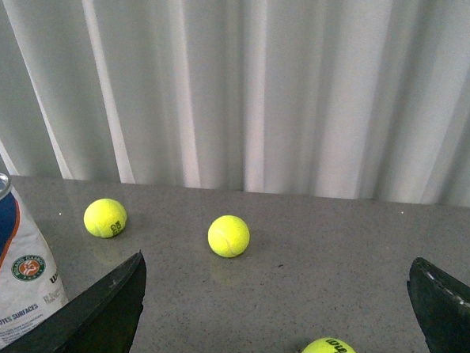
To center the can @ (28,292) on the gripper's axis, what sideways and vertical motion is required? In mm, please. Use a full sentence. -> The in-plane displacement from the gripper axis to the can @ (28,292) amounts to 219 mm left and 164 mm down.
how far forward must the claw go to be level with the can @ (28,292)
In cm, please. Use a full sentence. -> The remaining forward travel before the fingers are even with the can @ (28,292) is 13.7 cm.
